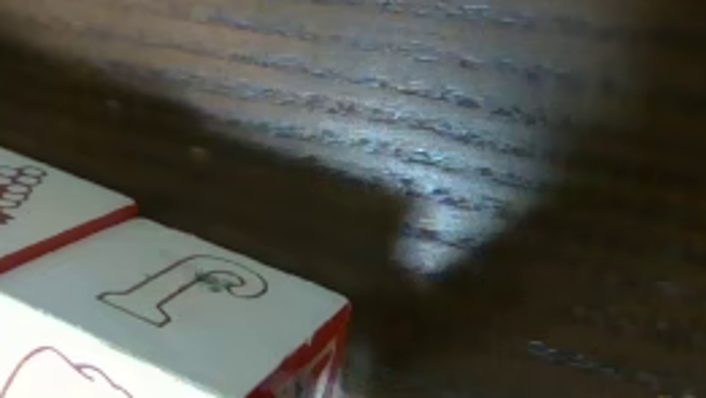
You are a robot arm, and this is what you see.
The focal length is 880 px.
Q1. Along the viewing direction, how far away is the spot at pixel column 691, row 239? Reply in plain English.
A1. In this image, the depth of the spot at pixel column 691, row 239 is roughly 8.9 cm.

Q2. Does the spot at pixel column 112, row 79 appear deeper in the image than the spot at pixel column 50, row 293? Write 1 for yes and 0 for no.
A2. 1

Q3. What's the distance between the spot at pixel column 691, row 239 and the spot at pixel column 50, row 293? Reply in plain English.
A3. The real-world distance between the spot at pixel column 691, row 239 and the spot at pixel column 50, row 293 is approximately 6.4 cm.

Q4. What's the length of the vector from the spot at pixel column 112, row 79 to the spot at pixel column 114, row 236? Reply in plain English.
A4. The spot at pixel column 112, row 79 and the spot at pixel column 114, row 236 sit about 2.1 cm from each other.

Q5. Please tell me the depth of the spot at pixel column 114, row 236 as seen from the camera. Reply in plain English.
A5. The spot at pixel column 114, row 236 sits 10.4 cm from the camera.

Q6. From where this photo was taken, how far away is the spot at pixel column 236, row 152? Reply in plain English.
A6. From where the picture was taken, the spot at pixel column 236, row 152 is about 10.6 cm away.

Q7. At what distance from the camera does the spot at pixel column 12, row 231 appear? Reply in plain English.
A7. The estimated depth of the spot at pixel column 12, row 231 from the camera is 9.5 cm.

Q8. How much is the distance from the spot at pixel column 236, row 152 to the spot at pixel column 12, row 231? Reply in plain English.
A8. From the spot at pixel column 236, row 152 to the spot at pixel column 12, row 231 it is 2.7 cm.

